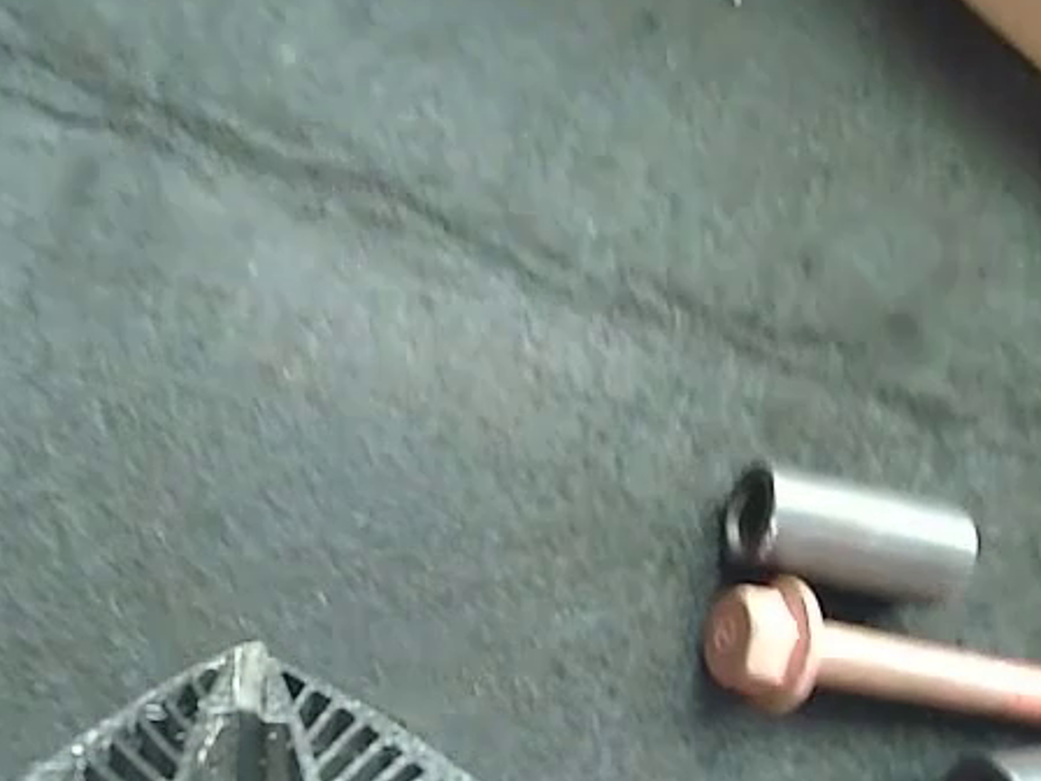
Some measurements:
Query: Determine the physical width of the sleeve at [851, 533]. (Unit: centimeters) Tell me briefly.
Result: It measures about 2 cm.
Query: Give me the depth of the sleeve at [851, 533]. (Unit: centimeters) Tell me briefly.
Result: 18 cm.
